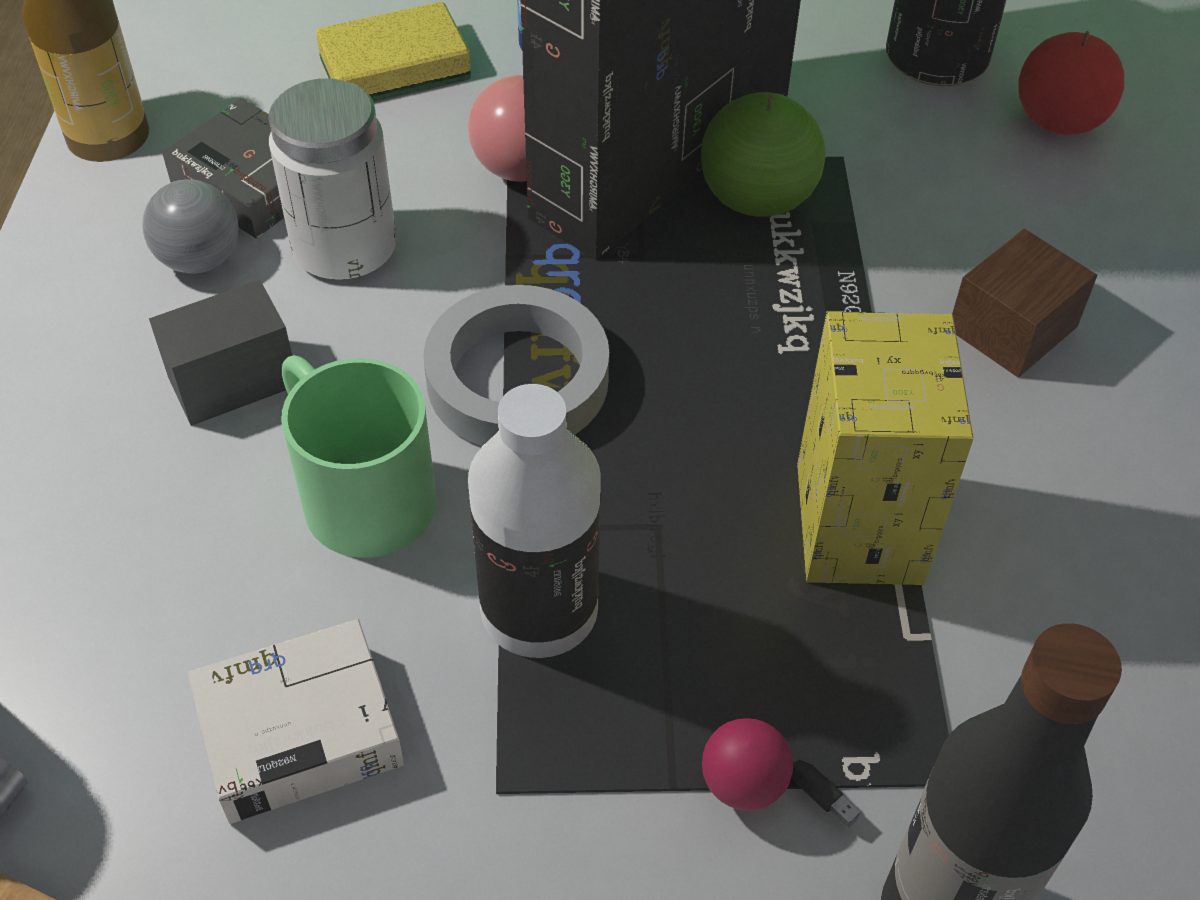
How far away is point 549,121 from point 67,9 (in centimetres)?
30.2

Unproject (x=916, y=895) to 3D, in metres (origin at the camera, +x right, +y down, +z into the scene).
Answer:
(0.134, 0.189, 0.643)

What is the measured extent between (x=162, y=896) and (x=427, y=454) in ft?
0.821

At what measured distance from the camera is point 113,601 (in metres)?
0.795

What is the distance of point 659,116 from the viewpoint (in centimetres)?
91.2

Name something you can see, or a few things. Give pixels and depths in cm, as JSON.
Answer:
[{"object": "ball", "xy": [747, 764], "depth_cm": 69.5}, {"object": "sponge", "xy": [396, 51], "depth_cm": 103.6}]

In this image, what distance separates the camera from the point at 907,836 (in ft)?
2.116

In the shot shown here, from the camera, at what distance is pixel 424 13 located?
106.2 cm

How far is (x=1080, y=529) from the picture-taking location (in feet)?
2.725

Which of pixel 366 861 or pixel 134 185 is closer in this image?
pixel 366 861

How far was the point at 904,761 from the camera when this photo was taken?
74.2cm

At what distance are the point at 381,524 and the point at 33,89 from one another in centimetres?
166.4

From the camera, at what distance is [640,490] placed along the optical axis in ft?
2.755

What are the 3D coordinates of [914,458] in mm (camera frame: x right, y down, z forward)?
(149, 4, 716)

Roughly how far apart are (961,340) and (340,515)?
389 millimetres

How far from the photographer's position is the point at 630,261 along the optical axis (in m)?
0.948

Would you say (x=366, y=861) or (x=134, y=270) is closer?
(x=366, y=861)

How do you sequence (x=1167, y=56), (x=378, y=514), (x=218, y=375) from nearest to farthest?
(x=378, y=514)
(x=218, y=375)
(x=1167, y=56)
